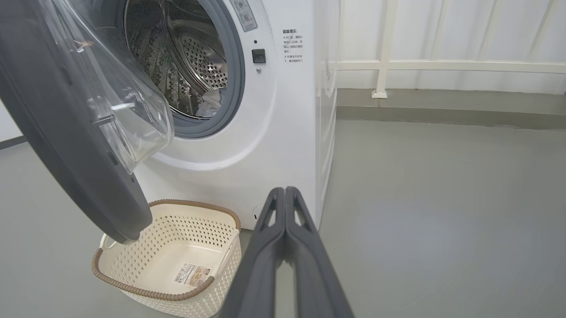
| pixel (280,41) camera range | 34.0 cm |
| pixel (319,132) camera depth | 43.9 cm |
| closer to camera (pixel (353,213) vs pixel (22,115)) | pixel (22,115) |
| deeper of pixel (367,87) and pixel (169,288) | pixel (367,87) |
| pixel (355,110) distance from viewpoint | 110.2 cm |
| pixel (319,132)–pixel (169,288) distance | 47.0 cm |
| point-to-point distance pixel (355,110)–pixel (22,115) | 109.3 cm |
